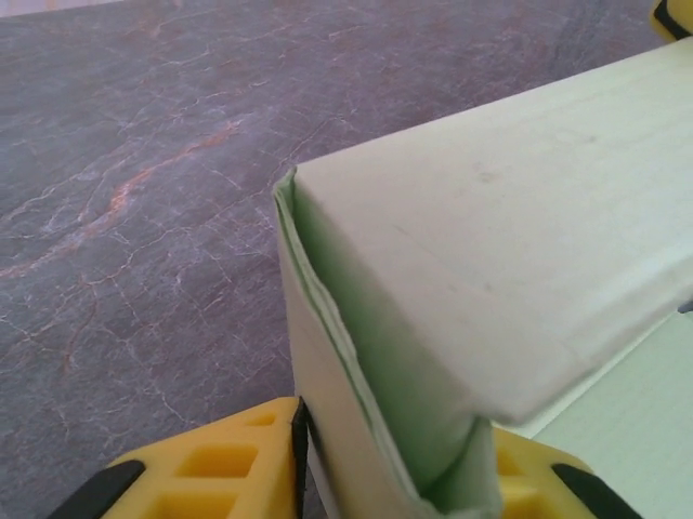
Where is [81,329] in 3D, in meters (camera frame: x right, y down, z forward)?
(-0.094, 0.025, 0.154)

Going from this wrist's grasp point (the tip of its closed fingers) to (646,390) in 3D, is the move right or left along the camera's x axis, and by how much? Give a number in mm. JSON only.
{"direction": "right", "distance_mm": 100}

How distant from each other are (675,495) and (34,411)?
7.59 inches

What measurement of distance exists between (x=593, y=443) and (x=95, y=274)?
0.617 ft

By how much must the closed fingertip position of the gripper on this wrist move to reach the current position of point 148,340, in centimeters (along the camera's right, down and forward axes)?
(-7.0, -0.6, 5.8)

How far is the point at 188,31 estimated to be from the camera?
33.3 centimetres

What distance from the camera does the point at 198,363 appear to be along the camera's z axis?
14.6 centimetres

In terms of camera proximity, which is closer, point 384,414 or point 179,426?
point 384,414

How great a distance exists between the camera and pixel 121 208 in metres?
0.196

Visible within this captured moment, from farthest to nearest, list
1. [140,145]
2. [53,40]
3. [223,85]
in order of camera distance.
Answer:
1. [53,40]
2. [223,85]
3. [140,145]

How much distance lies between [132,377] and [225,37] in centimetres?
28.2

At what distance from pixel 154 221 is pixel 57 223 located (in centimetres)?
4.3

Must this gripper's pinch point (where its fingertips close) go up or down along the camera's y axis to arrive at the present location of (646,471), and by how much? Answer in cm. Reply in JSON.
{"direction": "down", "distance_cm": 2.7}

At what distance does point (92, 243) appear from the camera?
18.2 centimetres

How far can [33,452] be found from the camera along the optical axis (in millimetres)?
125

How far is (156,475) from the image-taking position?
6.1cm

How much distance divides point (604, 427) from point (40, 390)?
0.595 feet

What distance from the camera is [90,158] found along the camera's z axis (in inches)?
8.72

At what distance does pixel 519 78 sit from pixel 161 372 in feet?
0.936

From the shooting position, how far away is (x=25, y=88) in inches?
10.60

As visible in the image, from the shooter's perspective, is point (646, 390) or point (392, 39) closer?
point (646, 390)

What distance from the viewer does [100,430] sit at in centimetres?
13.0

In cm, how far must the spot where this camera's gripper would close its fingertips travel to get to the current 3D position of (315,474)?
3.2

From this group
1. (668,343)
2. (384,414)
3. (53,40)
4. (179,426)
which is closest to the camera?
(384,414)

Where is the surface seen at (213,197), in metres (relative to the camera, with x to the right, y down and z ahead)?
(-0.061, -0.030, 0.202)

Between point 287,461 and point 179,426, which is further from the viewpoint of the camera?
point 179,426

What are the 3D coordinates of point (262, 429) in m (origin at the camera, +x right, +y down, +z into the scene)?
(-0.014, 0.030, 0.074)
